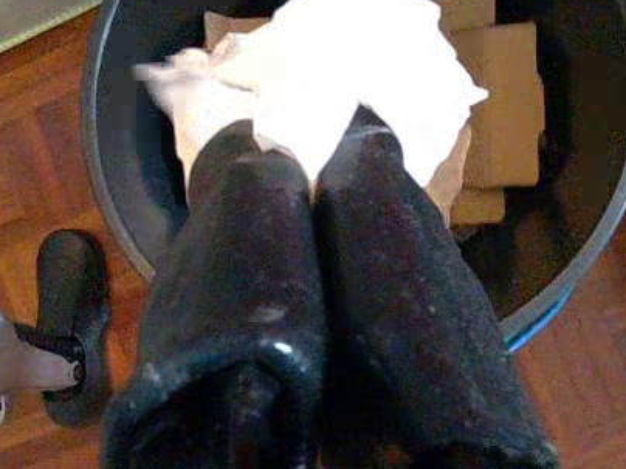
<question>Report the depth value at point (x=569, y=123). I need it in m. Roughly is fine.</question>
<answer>0.36 meters</answer>
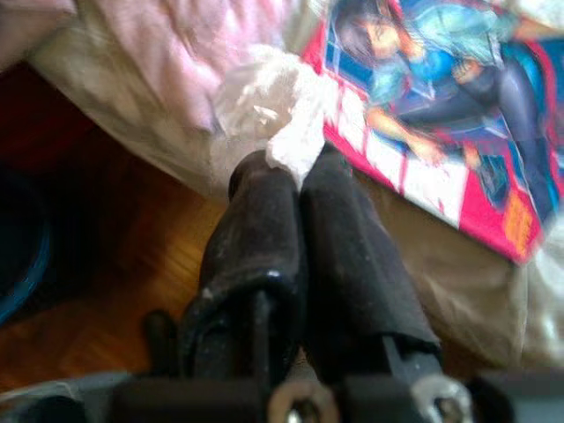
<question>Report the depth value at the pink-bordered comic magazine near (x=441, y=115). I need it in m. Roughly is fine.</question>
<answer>0.24 meters</answer>
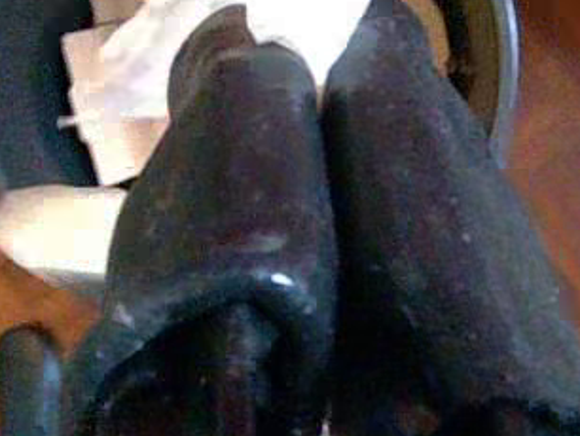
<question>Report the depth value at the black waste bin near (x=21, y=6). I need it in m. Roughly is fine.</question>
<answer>0.47 meters</answer>
